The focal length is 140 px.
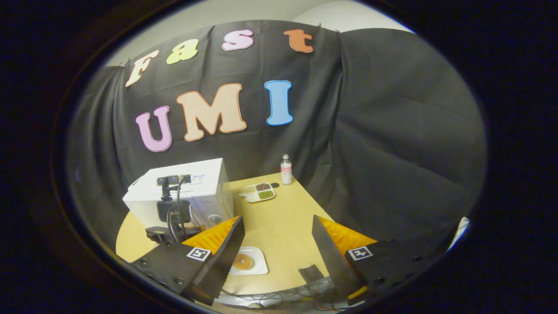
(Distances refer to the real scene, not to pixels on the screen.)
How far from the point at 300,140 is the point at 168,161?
855 mm

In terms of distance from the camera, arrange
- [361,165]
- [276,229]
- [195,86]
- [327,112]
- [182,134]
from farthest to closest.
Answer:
[327,112]
[361,165]
[182,134]
[195,86]
[276,229]

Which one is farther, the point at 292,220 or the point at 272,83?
the point at 272,83

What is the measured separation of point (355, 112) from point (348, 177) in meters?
0.483

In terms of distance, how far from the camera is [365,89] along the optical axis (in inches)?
22.82

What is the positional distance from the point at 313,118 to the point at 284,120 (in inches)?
7.51

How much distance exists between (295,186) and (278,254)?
0.456 metres

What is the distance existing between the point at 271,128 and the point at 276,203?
46.3 cm

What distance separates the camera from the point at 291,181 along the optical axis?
2.617 ft

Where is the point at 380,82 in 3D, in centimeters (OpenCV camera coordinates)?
(53.4, -46.8, 46.5)

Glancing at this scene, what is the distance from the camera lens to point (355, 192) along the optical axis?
79.0 cm

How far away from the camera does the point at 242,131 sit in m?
0.736

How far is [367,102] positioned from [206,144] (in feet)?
3.105

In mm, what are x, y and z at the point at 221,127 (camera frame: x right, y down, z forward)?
(-311, -201, 688)

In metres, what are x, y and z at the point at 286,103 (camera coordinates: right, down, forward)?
(0.043, -0.373, 0.736)

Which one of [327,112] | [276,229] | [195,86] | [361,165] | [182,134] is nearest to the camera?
[276,229]

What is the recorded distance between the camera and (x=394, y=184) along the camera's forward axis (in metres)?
0.513

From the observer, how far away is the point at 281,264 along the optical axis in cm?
32.6

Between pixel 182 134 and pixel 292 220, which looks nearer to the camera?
pixel 292 220

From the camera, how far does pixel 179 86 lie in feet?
1.640

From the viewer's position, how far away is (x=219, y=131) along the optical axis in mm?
693

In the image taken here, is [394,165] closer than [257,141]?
Yes

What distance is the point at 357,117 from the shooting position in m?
0.688
